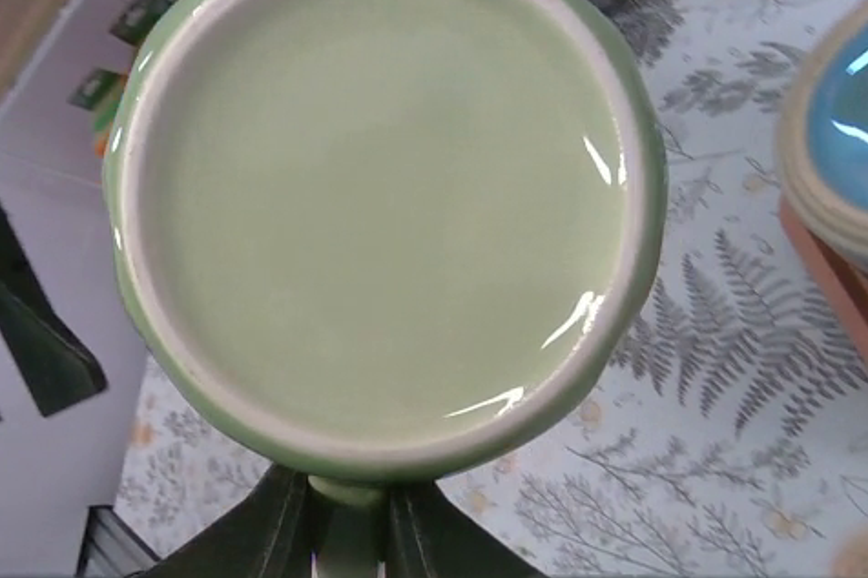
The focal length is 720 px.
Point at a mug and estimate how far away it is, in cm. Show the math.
Location: (383, 172)
Edges: (120, 289), (649, 105)
Apparent size = sqrt((649 - 120)^2 + (289 - 105)^2) = 560 px
Real size ≈ 7.6 cm
Distance = focal length * real size / apparent size = 720 * 7.6 / 560 = 9.8 cm
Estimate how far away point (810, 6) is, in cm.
33.6
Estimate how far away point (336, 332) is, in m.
0.10
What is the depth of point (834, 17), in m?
0.33
